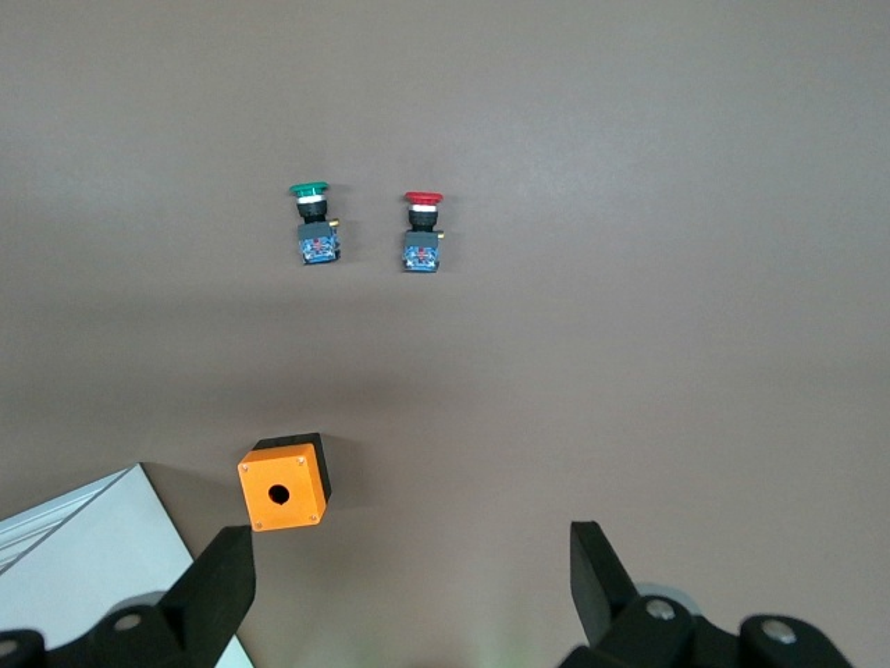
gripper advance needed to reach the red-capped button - 0.382 metres
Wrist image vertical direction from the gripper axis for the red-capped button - Up
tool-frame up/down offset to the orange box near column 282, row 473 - 0.125 metres down
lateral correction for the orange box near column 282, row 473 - 0.155 metres left
